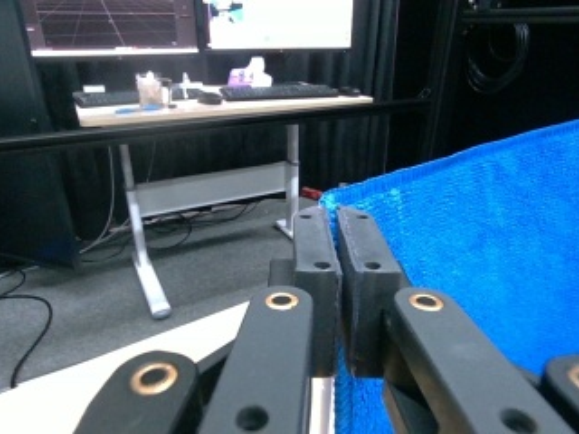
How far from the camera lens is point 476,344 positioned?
6.1 centimetres

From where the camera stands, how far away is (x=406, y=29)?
1331mm

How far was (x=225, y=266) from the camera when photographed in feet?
5.741

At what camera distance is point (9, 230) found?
150.7cm

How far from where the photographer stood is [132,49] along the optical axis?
1383 millimetres

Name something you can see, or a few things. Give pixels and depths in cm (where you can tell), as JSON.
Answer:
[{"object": "keyboard", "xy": [277, 93], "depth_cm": 140.2}, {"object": "blue cloth", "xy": [531, 245]}]

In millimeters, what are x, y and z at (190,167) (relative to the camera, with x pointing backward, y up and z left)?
(-2040, 258, 511)

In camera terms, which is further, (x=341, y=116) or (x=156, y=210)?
(x=156, y=210)

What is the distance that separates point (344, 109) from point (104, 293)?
1.167 metres

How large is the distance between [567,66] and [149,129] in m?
1.208

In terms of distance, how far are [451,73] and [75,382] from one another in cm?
139.7

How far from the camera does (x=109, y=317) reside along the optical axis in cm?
144.5

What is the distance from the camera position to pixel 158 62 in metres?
1.679

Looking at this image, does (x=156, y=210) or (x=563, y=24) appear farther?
(x=156, y=210)

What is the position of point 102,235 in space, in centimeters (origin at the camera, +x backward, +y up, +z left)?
(-185.8, -9.0, 88.6)

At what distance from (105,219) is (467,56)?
170.2 cm

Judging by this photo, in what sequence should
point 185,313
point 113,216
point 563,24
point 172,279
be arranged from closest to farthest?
point 563,24 → point 185,313 → point 172,279 → point 113,216

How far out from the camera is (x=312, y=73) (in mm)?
2165
